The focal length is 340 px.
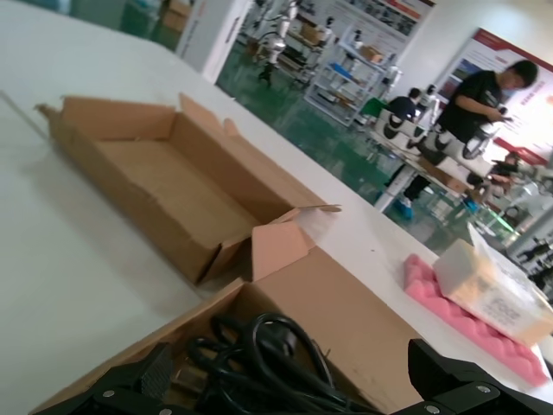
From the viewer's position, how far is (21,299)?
230mm

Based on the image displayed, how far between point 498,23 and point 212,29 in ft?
16.854

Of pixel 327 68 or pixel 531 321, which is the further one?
pixel 327 68

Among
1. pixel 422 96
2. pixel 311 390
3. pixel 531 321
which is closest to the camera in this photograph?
pixel 311 390

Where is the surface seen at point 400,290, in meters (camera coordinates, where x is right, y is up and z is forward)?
(0.190, -0.126, 0.524)

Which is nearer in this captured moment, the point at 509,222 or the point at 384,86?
the point at 509,222

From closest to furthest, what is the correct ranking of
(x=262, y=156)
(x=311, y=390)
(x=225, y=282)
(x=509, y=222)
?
(x=311, y=390) → (x=225, y=282) → (x=262, y=156) → (x=509, y=222)

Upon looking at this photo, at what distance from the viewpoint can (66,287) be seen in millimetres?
254

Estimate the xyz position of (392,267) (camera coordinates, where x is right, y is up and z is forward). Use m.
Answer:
(0.195, -0.099, 0.574)

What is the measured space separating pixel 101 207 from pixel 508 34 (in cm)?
664.1

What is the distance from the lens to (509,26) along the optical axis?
5117mm

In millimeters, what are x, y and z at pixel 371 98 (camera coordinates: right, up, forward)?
(1484, 1755, 5383)

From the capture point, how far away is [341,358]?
282mm

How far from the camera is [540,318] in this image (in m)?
0.478

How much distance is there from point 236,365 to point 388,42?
662.3 cm

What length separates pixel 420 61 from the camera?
5.686m

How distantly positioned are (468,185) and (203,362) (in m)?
1.793

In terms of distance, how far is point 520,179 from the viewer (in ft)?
8.685

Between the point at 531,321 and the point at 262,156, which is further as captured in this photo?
the point at 262,156

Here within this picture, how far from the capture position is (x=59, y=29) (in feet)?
2.203

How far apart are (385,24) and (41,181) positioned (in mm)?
6623

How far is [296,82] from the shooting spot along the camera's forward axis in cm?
614.6

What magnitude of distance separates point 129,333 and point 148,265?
2.89 inches
